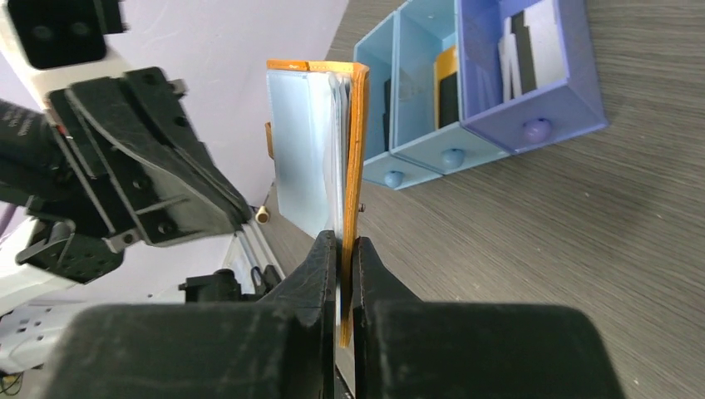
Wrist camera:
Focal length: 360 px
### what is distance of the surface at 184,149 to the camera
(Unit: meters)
About 0.188 meters

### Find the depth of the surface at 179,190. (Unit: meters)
About 0.184 meters

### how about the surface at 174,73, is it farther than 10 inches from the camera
Yes

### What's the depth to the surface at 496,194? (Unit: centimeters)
About 31.7 centimeters

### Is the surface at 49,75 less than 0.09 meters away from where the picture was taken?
No

